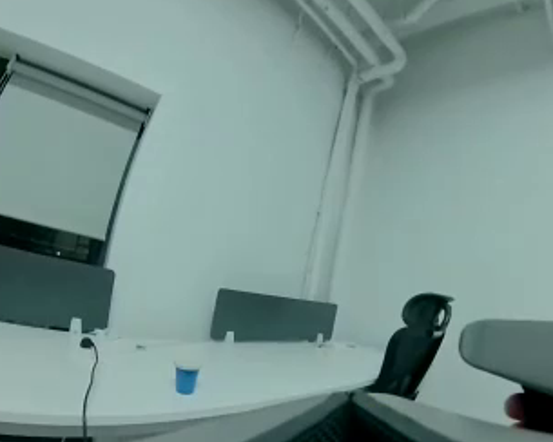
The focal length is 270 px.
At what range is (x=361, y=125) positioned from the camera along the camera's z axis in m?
2.067

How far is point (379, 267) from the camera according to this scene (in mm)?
1686

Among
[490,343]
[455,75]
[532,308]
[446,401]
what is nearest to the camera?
[490,343]

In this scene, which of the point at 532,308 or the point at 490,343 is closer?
the point at 490,343

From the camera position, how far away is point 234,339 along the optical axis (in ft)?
4.121

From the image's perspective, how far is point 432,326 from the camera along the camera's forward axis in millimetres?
958

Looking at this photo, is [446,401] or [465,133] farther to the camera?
[465,133]

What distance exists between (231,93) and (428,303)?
1433 mm

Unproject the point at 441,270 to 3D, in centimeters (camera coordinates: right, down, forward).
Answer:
(95.3, 27.7, 137.9)

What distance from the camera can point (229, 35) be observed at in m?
1.461

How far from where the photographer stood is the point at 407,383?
3.497 feet

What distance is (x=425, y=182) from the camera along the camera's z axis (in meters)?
1.632

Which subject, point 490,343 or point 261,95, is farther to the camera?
point 261,95

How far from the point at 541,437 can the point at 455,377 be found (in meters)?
1.610

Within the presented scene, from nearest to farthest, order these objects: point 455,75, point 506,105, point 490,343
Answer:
point 490,343 → point 506,105 → point 455,75

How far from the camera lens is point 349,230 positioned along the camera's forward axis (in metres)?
1.876

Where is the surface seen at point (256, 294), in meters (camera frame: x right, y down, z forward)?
(-0.106, 0.357, 1.336)

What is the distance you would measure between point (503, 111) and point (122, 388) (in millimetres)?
2279

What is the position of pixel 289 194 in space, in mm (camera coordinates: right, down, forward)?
(73, -159, 1667)

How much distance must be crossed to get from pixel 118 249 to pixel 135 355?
0.455m

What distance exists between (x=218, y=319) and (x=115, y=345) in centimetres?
45.7

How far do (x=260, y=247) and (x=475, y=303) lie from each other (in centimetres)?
124.8

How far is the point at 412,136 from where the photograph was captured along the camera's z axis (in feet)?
5.951
